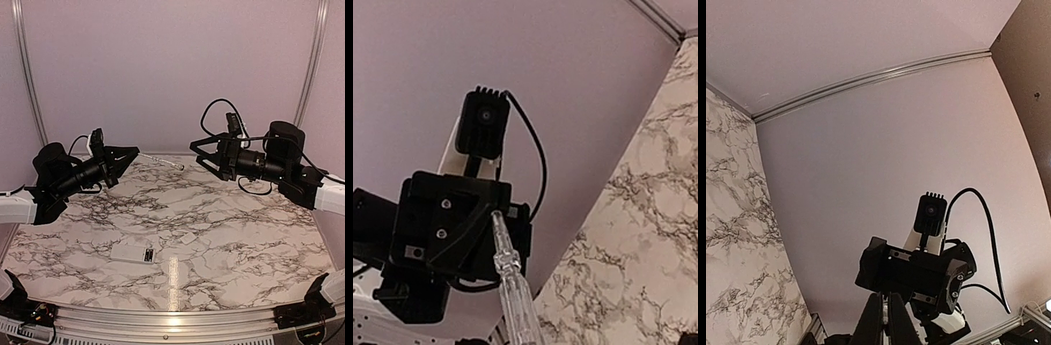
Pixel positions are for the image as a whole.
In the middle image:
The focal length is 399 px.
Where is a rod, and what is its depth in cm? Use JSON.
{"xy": [521, 320], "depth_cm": 14.5}
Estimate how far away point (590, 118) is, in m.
0.818
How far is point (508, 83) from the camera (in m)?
0.759
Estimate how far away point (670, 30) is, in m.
0.830
